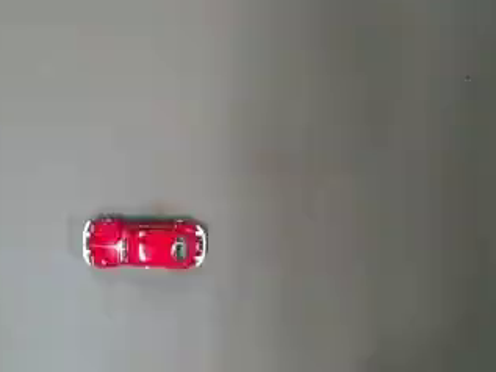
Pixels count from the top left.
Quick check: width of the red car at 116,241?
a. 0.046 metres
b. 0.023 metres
a.
